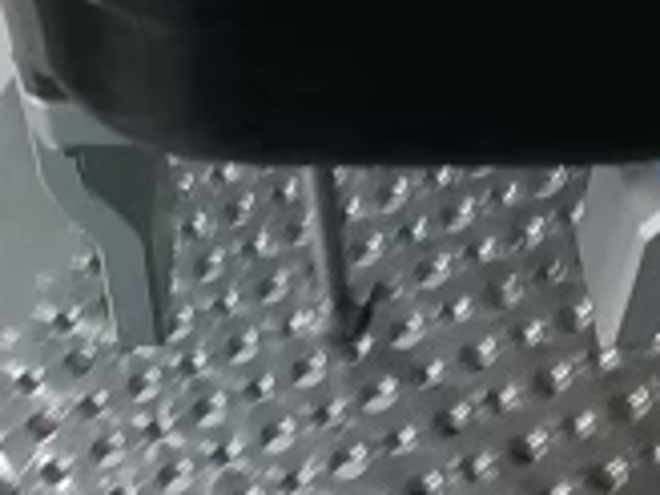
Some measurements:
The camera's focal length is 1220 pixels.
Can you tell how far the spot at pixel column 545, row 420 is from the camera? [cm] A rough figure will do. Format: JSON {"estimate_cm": 31}
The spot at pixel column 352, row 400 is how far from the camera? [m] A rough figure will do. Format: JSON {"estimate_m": 0.32}
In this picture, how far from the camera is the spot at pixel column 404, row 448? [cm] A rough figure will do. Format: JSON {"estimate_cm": 31}
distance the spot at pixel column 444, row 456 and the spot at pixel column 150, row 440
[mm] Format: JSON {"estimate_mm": 77}
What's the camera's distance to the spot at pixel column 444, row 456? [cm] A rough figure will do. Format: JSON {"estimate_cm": 31}
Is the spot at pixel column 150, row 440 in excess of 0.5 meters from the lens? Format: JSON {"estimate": false}
